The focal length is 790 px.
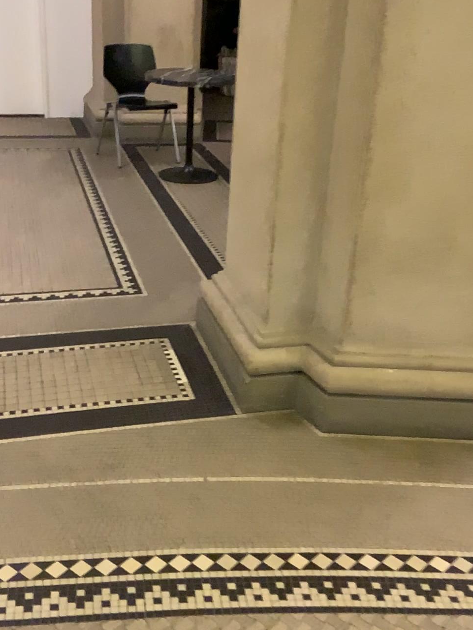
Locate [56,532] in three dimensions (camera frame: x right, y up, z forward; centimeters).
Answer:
(-48, -58, 213)

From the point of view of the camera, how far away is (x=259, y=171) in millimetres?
2590

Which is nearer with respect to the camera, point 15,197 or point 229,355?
point 229,355

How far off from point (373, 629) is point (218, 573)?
395 millimetres

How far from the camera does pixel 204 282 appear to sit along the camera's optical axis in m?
3.42

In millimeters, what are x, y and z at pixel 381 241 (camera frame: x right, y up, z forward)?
(454, 231, 2481)

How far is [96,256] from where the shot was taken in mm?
3978

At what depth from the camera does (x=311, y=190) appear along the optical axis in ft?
8.48

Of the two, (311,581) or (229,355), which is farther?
(229,355)

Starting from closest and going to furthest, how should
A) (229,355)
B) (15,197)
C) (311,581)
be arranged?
(311,581), (229,355), (15,197)

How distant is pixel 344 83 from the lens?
2.40 m

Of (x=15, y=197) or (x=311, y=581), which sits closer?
(x=311, y=581)

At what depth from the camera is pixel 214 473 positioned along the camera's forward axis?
7.96 ft

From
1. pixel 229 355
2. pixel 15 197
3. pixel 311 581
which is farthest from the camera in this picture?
pixel 15 197

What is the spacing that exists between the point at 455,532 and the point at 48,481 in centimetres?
116

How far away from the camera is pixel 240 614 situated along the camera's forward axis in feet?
6.36

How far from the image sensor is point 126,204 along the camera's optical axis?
15.8 feet

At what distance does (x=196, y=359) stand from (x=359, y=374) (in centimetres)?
71

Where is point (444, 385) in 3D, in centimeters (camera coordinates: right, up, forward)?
(68, -23, 262)

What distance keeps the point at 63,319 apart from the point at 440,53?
73.1 inches

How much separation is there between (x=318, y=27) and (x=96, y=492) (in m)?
1.55

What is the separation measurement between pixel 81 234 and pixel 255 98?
199 cm

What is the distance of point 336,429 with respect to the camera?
2.70 m
